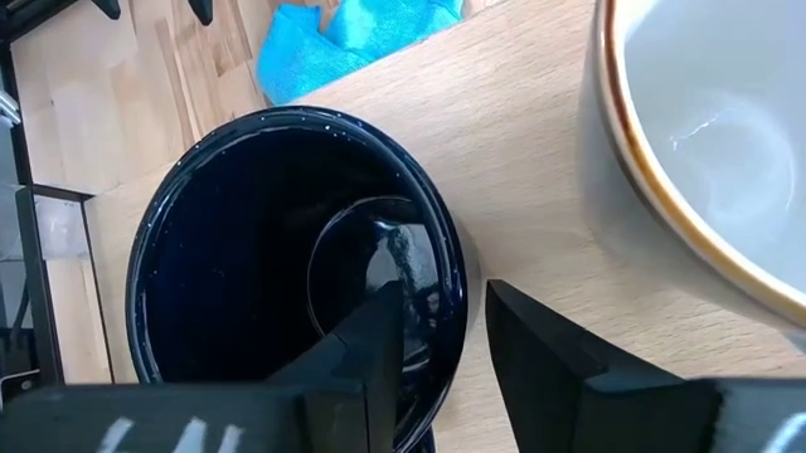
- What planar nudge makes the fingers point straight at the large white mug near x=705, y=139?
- Move 110 millimeters right and 32 millimeters up to align with the large white mug near x=705, y=139.
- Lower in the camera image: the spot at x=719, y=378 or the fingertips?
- In the camera image, the spot at x=719, y=378 appears lower than the fingertips.
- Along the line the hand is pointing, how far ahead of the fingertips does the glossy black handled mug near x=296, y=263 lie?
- 61 millimeters more.
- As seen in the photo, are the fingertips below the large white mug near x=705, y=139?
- Yes.
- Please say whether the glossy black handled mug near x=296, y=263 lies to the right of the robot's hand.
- No
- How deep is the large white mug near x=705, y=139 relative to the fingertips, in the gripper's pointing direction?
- 71 millimeters.
